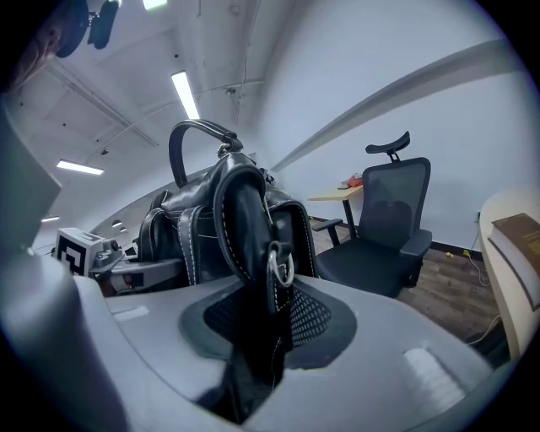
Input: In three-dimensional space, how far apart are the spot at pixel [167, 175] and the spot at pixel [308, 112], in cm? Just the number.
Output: 368.9
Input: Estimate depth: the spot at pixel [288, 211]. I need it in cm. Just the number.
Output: 11.5
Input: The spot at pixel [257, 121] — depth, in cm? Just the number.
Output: 285.0
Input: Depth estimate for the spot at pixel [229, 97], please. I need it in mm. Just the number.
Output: 2229
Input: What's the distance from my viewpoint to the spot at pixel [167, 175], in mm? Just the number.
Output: 2890
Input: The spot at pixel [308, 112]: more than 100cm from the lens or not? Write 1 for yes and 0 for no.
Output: 1
